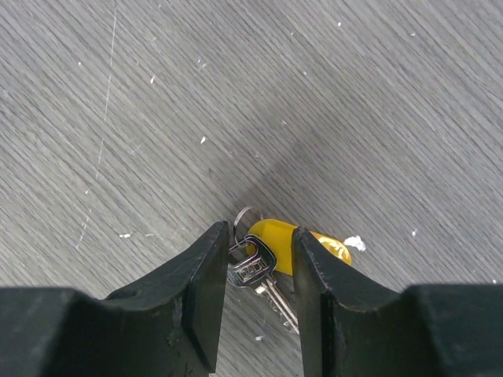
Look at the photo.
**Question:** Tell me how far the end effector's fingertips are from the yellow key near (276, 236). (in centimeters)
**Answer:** The separation between the fingertips and the yellow key near (276, 236) measures 0.8 cm.

